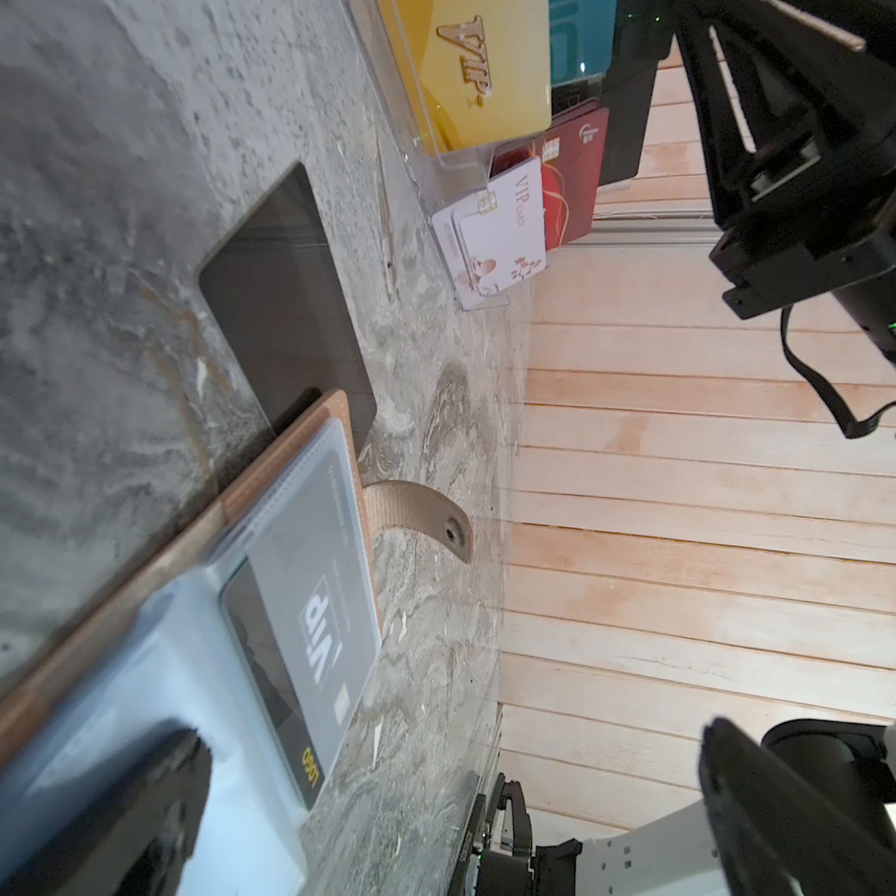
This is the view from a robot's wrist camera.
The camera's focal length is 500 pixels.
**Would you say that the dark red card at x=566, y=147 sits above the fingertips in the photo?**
Yep.

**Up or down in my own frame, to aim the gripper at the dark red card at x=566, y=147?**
up

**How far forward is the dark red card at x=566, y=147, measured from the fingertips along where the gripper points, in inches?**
7.9

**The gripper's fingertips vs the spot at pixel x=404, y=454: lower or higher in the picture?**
Lower.

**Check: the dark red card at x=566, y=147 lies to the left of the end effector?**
Nope.

